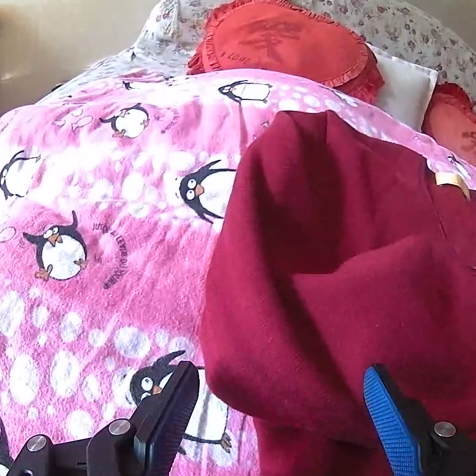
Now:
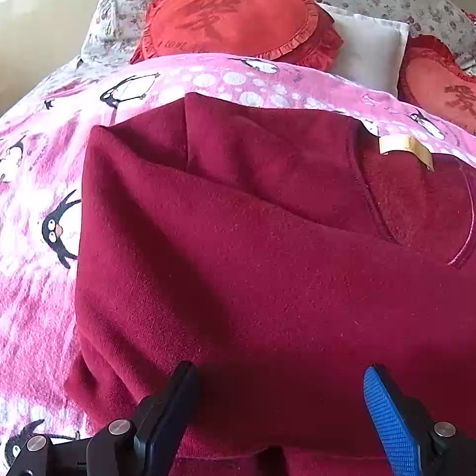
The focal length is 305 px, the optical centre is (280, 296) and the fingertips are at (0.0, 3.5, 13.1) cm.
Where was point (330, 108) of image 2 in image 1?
[398, 143]
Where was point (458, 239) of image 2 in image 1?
out of view
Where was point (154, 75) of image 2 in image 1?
[267, 85]
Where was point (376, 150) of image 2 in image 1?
[434, 182]
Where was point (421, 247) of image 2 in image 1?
[465, 255]
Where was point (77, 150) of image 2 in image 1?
[212, 128]
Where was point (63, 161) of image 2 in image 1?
[199, 133]
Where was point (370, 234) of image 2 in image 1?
[436, 240]
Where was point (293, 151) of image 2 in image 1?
[393, 173]
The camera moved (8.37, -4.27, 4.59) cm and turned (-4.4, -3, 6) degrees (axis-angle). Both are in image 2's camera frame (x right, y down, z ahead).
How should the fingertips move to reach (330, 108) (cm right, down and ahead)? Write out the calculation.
Match in image 1: (398, 143)
Lens distortion: too large to triangulate
Depth by eye ≈ 23.5 cm
Right of the camera ≈ 4.5 cm
Down from the camera ≈ -17.0 cm
Offset = (right, down, depth) - fingertips = (4.5, -17.0, 23.5) - (0.0, 3.5, 13.1) = (4.5, -20.5, 10.4) cm
Between the fingers? no
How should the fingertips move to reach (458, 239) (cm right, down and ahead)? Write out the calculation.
Match in image 1: out of view, so can't triangulate
Depth by eye ≈ 18.0 cm
Right of the camera ≈ 12.2 cm
Down from the camera ≈ -3.9 cm
Offset = (right, down, depth) - fingertips = (12.2, -3.9, 18.0) - (0.0, 3.5, 13.1) = (12.2, -7.4, 4.9) cm
Between the fingers? no
